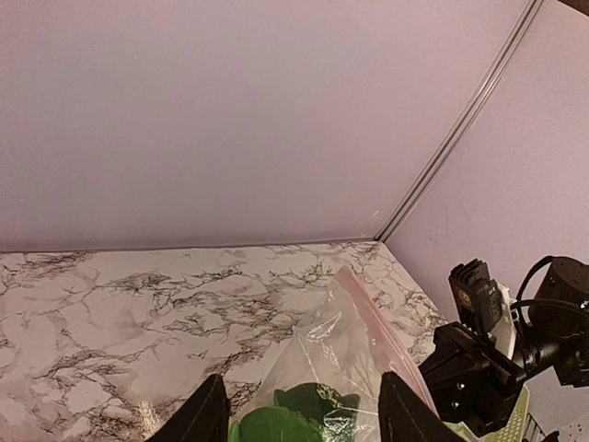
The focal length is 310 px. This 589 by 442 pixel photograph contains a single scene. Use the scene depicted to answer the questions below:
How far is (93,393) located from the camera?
0.284 metres

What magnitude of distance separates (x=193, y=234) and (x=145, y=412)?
342 mm

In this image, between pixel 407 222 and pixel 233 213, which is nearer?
pixel 233 213

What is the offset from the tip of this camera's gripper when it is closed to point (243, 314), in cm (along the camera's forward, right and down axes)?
(41.1, -9.7, 9.3)

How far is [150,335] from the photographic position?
391 millimetres

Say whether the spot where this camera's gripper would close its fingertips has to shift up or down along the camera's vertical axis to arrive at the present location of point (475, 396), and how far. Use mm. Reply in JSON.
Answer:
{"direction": "down", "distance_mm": 86}

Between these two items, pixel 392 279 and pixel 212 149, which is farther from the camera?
pixel 392 279

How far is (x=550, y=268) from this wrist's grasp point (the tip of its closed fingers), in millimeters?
254

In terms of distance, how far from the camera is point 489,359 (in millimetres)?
204

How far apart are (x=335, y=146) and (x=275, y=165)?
13.4 cm

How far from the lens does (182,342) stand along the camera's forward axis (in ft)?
1.342

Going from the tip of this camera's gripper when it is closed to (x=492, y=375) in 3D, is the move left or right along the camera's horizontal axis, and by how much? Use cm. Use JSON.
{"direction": "right", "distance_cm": 15.4}

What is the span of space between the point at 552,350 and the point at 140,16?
1.895 feet

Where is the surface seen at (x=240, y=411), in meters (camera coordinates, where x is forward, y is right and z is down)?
(0.367, -0.081, 0.249)

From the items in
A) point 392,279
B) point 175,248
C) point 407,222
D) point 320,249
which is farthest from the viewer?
point 407,222

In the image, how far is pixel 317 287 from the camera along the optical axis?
2.122 feet

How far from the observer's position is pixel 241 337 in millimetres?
467

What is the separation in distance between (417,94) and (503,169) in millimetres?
327

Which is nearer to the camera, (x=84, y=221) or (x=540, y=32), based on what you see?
(x=84, y=221)

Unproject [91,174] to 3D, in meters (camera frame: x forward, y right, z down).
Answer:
(0.379, -0.305, -0.077)

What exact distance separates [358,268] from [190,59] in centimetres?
61.0

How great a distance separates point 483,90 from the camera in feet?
2.337

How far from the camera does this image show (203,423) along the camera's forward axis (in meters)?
0.070

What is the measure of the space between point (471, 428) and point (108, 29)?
0.555m

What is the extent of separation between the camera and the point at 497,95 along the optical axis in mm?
696

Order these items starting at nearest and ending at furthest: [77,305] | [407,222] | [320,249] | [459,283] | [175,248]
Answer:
[459,283], [77,305], [175,248], [320,249], [407,222]

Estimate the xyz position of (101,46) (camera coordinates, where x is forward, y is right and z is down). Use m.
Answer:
(0.278, -0.239, -0.218)
